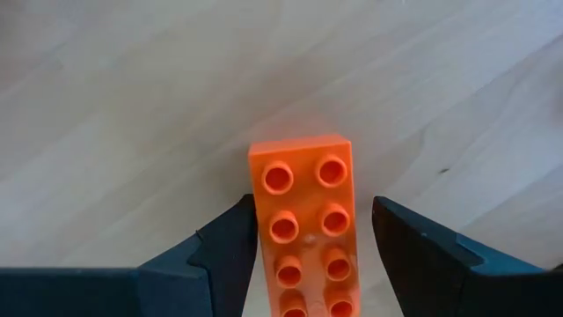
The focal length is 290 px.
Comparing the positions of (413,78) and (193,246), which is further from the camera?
(413,78)

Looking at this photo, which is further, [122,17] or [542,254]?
[542,254]

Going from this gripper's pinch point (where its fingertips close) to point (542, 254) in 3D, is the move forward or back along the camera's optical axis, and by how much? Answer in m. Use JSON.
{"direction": "forward", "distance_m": 0.019}

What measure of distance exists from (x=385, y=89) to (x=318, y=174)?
0.139 feet

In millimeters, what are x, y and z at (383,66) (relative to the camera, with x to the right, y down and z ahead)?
(35, -34, 100)

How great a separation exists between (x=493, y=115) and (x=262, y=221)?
0.315 feet

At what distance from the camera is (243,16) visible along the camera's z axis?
9.1 centimetres

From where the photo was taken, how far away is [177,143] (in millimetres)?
100

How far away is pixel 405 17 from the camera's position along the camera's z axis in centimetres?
9.6

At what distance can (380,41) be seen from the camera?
0.097 m

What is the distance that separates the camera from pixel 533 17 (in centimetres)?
9.9

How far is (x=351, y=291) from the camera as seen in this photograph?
0.327 ft

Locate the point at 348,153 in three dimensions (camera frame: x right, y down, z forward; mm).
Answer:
(20, -3, 88)

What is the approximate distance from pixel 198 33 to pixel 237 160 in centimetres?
4.4

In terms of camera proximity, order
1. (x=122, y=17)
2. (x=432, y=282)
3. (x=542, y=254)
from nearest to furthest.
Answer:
(x=432, y=282) < (x=122, y=17) < (x=542, y=254)

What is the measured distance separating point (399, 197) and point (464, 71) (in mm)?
52

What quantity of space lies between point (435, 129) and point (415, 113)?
0.035 ft

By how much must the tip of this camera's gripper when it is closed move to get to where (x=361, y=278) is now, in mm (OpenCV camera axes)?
(23, 32, 14)

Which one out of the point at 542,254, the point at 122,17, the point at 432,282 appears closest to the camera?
the point at 432,282

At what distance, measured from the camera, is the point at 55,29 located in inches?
3.44

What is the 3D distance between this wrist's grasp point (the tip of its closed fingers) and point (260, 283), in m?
0.040

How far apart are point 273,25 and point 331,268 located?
83mm

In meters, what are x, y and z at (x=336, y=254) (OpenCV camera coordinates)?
(0.017, 0.030, 0.093)

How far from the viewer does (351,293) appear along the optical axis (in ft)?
0.328

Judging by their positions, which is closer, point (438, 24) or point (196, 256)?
point (196, 256)

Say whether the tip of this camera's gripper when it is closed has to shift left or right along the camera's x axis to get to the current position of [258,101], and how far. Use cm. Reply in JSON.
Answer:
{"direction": "left", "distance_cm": 1.9}

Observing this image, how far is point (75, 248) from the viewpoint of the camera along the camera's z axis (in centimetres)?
10.7
